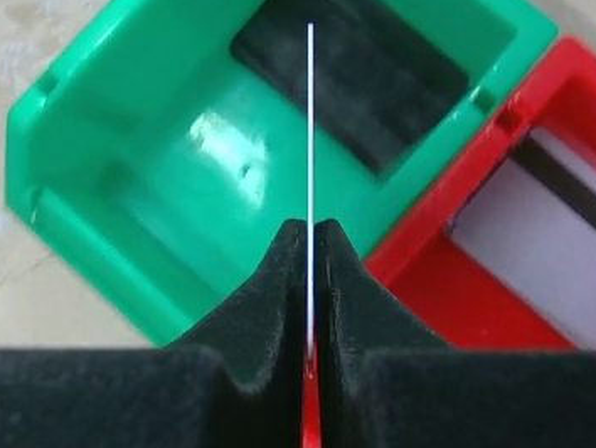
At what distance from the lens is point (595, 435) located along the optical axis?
32 millimetres

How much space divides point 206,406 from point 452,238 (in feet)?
0.81

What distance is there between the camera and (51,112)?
0.730 feet

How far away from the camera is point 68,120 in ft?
0.77

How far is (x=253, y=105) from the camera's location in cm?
29.1

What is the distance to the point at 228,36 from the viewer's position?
285 mm

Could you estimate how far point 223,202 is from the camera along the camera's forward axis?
0.29 m

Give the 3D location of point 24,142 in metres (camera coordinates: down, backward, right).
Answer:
(-0.028, -0.225, -0.093)

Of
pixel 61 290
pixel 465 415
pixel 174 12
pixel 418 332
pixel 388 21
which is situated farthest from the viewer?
pixel 61 290

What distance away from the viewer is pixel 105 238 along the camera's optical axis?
255mm

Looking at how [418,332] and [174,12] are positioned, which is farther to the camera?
[174,12]

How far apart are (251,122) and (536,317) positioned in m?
0.15

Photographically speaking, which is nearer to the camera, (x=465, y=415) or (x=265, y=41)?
(x=465, y=415)

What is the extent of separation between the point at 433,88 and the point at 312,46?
54mm

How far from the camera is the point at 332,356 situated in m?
0.08

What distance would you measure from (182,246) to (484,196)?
13.1 centimetres

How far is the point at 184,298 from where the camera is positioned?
262 millimetres

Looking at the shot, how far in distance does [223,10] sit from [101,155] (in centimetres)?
8.0

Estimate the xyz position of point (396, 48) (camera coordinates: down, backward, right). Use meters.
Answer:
(-0.075, -0.274, 0.042)

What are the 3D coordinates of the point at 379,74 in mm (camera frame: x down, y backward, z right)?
(-63, -275, 34)

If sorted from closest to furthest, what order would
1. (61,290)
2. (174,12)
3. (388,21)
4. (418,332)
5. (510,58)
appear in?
(418,332) → (510,58) → (174,12) → (388,21) → (61,290)

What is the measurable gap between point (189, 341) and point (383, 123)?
203mm

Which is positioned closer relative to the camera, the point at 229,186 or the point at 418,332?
the point at 418,332
